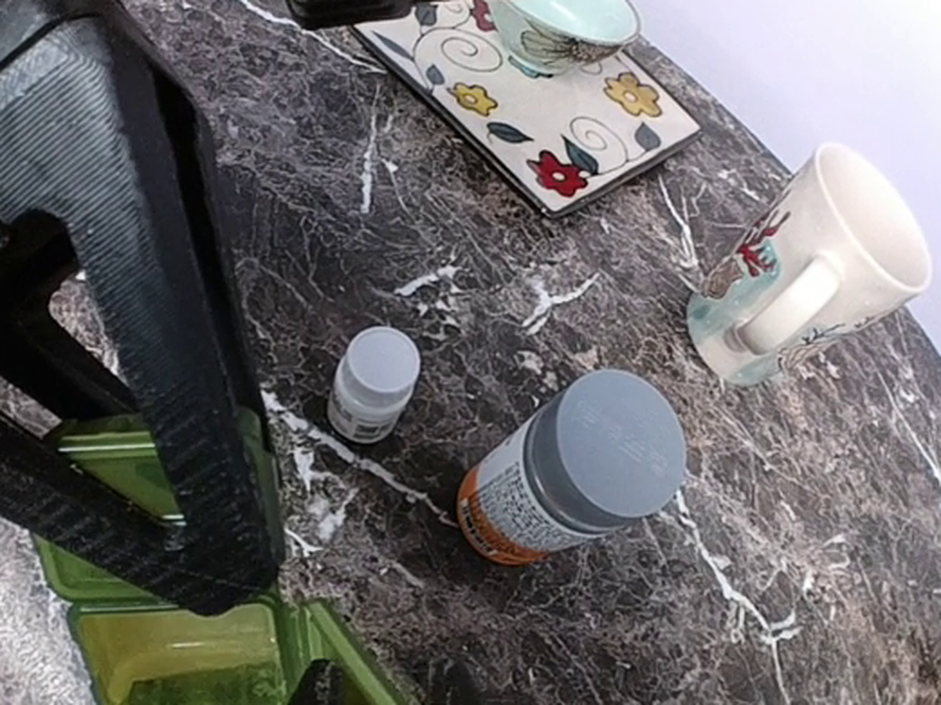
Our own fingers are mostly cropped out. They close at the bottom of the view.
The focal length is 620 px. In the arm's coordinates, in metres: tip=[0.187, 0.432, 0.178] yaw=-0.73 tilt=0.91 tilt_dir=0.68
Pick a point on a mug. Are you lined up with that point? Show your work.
Mug: at (835, 256)
Spot straight below the gripper: (306, 663)
Offset right in the picture ≈ 0.221 m
Offset up in the picture ≈ 0.155 m
Picture right, in the arm's axes = (cos(yaw), sin(yaw)) = (cos(-0.73), sin(-0.73)) = (0.745, -0.667)
Picture up, in the arm's axes = (-sin(yaw), cos(yaw)) = (0.667, 0.745)
Move = offset right × picture right + offset up × picture up = 0.221 × (0.745, -0.667) + 0.155 × (0.667, 0.745) = (0.268, -0.032) m
Target = tip + move = (0.187, 0.432) + (0.268, -0.032) = (0.455, 0.400) m
Distance to move = √(0.268² + (-0.032)²) = 0.270 m
Lined up (within 0.02 m)? 0.270 ≥ 0.02, so no
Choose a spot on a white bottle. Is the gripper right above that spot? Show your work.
White bottle: at (377, 370)
Spot straight below the gripper: (306, 663)
Offset right in the picture ≈ 0.019 m
Offset up in the picture ≈ 0.109 m
Picture right, in the arm's axes = (cos(yaw), sin(yaw)) = (cos(-0.73), sin(-0.73)) = (0.745, -0.667)
Picture up, in the arm's axes = (-sin(yaw), cos(yaw)) = (0.667, 0.745)
Move = offset right × picture right + offset up × picture up = 0.019 × (0.745, -0.667) + 0.109 × (0.667, 0.745) = (0.087, 0.069) m
Target = tip + move = (0.187, 0.432) + (0.087, 0.069) = (0.274, 0.501) m
Distance to move = √(0.087² + 0.069²) = 0.111 m
Lined up (within 0.02 m)? 0.111 ≥ 0.02, so no
